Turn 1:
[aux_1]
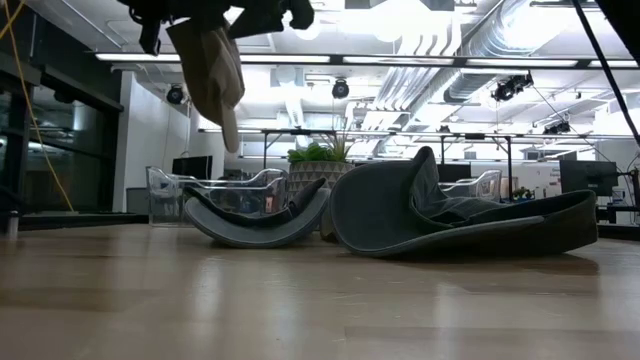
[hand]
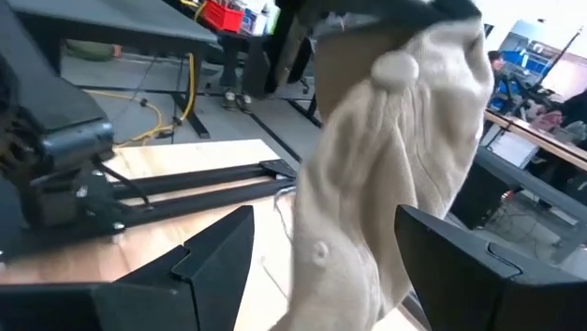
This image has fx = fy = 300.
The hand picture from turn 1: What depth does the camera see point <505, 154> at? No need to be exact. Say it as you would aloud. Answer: Eight feet.
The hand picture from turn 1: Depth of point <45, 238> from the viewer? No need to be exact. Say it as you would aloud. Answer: One foot.
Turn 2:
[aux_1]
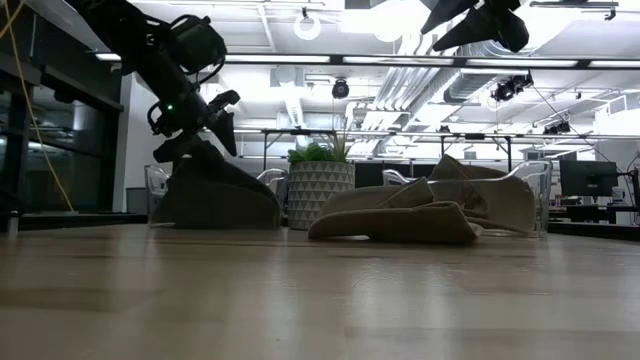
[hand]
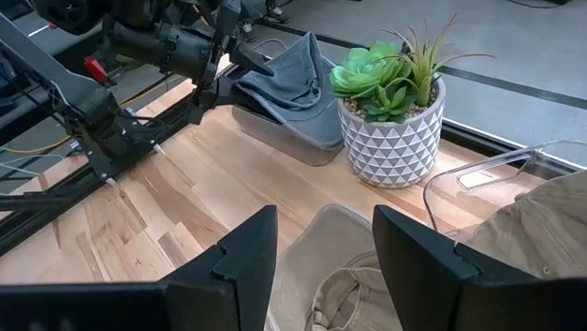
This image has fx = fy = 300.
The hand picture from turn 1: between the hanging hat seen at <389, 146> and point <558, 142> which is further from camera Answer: Point <558, 142>.
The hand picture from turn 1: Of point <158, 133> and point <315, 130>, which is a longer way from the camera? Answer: Point <315, 130>.
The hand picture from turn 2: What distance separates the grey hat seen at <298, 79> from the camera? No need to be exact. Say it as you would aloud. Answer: Two feet.
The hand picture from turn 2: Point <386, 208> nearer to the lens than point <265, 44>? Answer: Yes.
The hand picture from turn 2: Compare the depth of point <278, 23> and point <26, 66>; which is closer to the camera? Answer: Point <26, 66>.
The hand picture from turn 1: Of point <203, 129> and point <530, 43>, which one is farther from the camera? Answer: Point <530, 43>.
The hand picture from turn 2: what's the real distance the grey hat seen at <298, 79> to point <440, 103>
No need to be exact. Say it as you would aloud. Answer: One foot.
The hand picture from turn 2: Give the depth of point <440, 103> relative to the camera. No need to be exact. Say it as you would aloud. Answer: One foot.
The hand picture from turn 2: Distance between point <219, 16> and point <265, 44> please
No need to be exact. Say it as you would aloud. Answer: Eight feet.
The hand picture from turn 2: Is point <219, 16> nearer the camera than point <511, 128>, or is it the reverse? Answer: Point <219, 16>.
